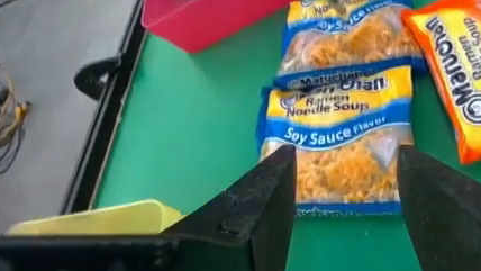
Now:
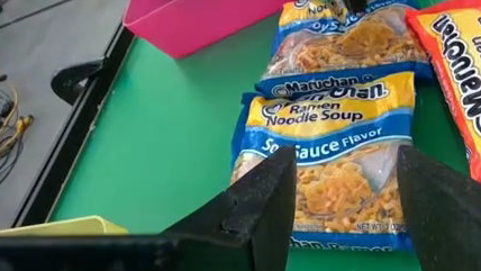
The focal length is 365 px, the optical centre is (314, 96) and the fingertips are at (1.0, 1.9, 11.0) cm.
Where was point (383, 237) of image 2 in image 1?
[391, 205]
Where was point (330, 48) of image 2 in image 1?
[338, 47]
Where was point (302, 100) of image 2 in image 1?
[316, 93]
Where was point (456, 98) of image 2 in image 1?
[446, 90]
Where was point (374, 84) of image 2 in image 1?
[377, 78]
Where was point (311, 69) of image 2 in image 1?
[322, 65]
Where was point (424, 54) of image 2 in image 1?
[418, 49]
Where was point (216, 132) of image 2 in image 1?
[238, 121]
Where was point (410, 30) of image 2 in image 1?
[406, 29]
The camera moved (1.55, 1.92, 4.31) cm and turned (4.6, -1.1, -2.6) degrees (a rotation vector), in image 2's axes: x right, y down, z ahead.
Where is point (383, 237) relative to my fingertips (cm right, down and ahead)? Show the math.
Same point in image 1: (391, 205)
Lens distortion: small
Corrected for the turn = (391, 205) rotated by (-4.6, 1.1, 2.6) degrees = (395, 242)
Disparity in x = 395 - 383 = 12 px
Pixels from centre = 395 - 314 = 81 px
Depth = (focal length * move right - pixels from centre * move ahead) / disparity = (365 * 1.55 - 81 * 4.31) / 12 = (565.75 - 349.11) / 12 = 216.64 / 12 = 18.1 cm
Right of the camera = (x - centre x) * depth / focal length = (383 - 314) * 18.1 / 365 = 3.4 cm
Down from the camera = (y - centre y) * depth / focal length = (237 - 96) * 18.1 / 365 = 7.0 cm
Offset = (right, down, depth) - fingertips = (3.4, 7.0, 18.1) - (1.0, 1.9, 11.0) = (2.4, 5.1, 7.1) cm
Would closing now pinch that exact spot? no
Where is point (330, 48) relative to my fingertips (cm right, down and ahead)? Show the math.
Same point in image 1: (338, 47)
Lens distortion: small
Corrected for the turn = (338, 47) rotated by (-4.6, 1.1, 2.6) degrees = (346, 78)
Disparity in y = 78 - 48 = 30 px
Pixels from centre = 78 - 96 = -18 px
Depth = (focal length * move down - pixels from centre * move ahead) / disparity = (365 * 1.92 - (-18) * 4.31) / 30 = (700.8 - (-77.58)) / 30 = 778.38 / 30 = 25.9 cm
Right of the camera = (x - centre x) * depth / focal length = (330 - 314) * 25.9 / 365 = 1.1 cm
Down from the camera = (y - centre y) * depth / focal length = (48 - 96) * 25.9 / 365 = -3.4 cm
Offset = (right, down, depth) - fingertips = (1.1, -3.4, 25.9) - (1.0, 1.9, 11.0) = (0.1, -5.3, 14.9) cm
Would closing now pinch that exact spot? no
